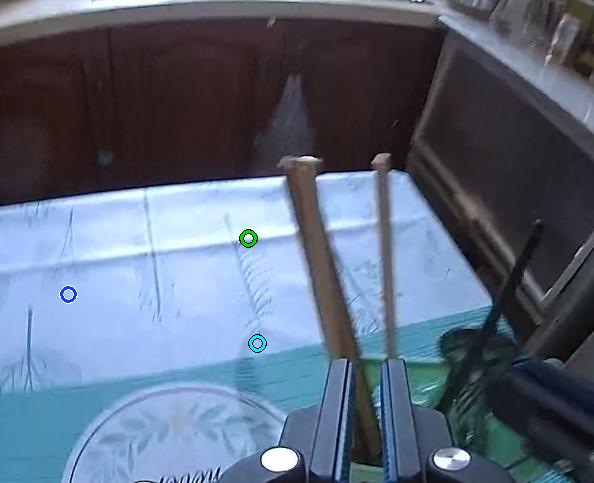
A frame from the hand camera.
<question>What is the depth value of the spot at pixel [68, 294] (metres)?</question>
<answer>0.404 metres</answer>
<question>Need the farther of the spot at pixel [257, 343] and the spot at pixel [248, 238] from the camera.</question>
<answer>the spot at pixel [248, 238]</answer>
